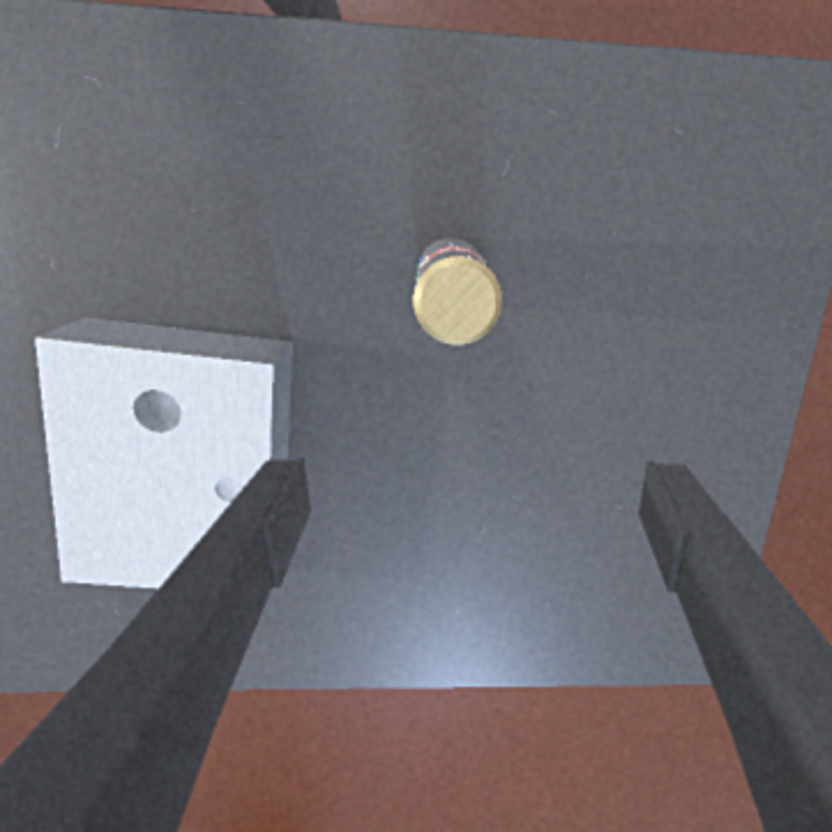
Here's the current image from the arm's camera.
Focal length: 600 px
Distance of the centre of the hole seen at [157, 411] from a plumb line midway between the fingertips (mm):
229mm
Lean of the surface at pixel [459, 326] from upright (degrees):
89 deg
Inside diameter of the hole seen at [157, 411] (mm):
34mm
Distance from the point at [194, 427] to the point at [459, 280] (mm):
236mm
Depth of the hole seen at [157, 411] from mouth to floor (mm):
22mm
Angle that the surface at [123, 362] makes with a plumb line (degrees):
90 deg
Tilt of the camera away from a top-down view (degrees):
21 deg
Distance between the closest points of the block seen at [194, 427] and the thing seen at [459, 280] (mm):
116mm
